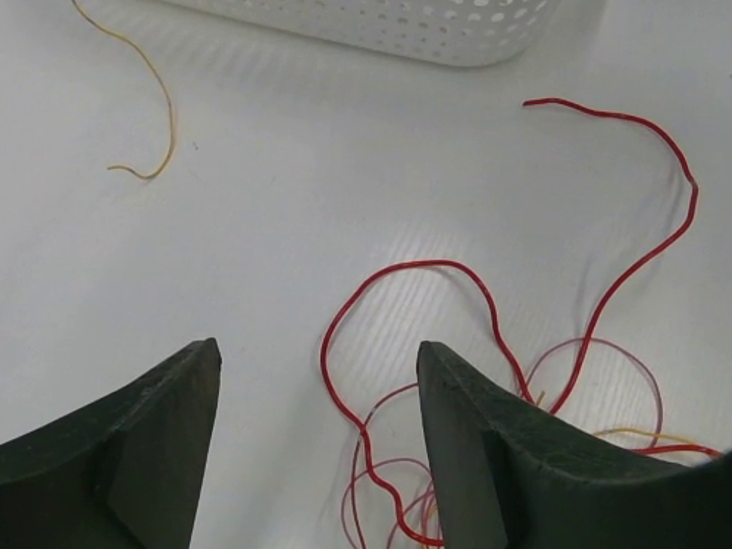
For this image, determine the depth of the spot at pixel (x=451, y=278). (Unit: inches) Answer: 11.7
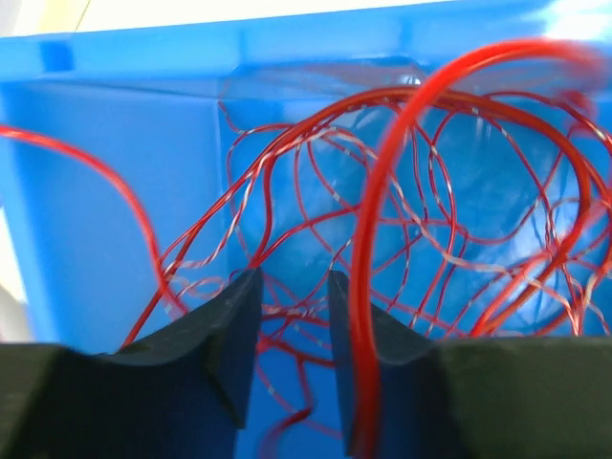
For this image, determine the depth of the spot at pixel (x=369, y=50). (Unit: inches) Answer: 2.8
